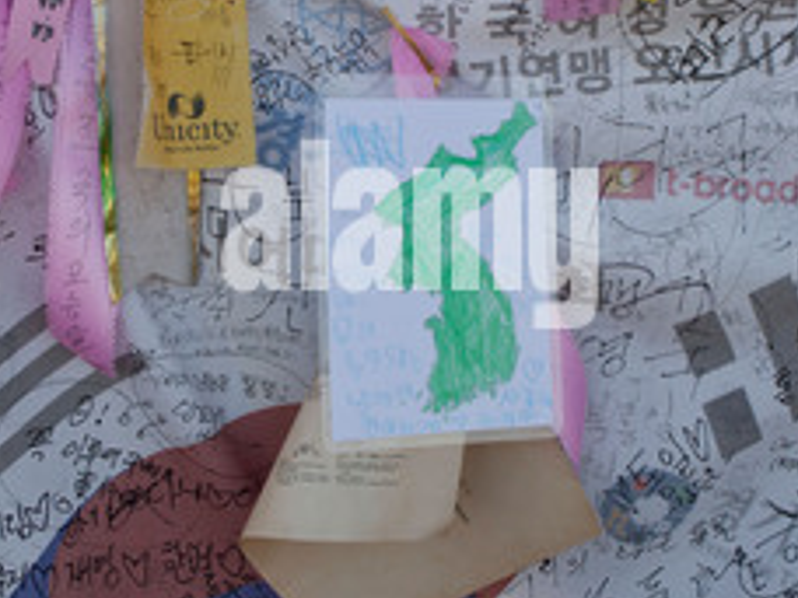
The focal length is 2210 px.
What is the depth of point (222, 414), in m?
1.213
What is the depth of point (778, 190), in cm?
119.3
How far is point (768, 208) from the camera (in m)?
1.193
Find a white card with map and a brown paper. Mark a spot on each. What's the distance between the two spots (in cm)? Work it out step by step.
White card with map: pixel (439, 267), depth ≈ 117.1 cm
Brown paper: pixel (400, 561), depth ≈ 120.6 cm
Gap across the image ≈ 16.1 cm
Depth gap = 120.6 − 117.1 = 3.5 cm
Total distance = √(gap across the image² + depth gap²) = √(16.1² + 3.5²) = 16.5 cm
